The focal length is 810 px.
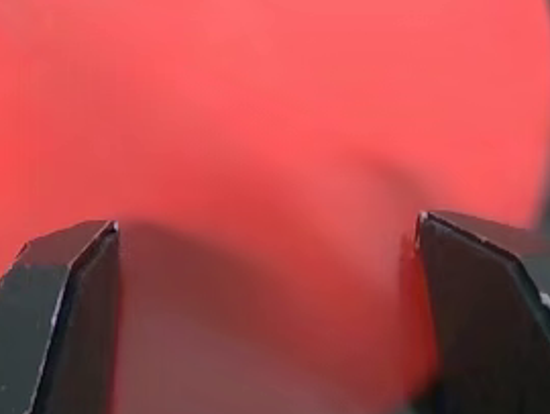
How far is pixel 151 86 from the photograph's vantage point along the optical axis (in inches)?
4.52

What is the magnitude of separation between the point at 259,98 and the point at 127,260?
30 millimetres

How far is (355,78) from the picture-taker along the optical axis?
0.119 m

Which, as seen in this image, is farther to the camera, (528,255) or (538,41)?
(538,41)

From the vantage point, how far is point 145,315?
0.341ft

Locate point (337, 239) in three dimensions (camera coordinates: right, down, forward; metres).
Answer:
(0.008, 0.004, 0.109)

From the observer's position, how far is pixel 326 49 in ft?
0.396

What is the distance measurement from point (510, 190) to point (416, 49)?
0.025 m

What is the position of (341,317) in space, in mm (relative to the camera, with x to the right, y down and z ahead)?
(8, 14, 106)

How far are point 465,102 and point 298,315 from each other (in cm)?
4.1

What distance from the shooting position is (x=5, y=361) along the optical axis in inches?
2.64

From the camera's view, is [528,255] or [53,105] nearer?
[528,255]

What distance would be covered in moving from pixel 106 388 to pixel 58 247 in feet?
0.064

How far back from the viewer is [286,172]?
0.112m

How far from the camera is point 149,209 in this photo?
0.356 ft

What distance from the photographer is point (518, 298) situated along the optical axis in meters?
0.078

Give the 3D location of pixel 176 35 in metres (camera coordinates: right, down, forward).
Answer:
(-0.015, -0.026, 0.119)

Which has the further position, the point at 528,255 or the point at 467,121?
the point at 467,121

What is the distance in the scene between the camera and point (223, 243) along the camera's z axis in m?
0.108

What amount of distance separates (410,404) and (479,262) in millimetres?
24

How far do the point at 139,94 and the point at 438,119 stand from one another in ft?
0.142
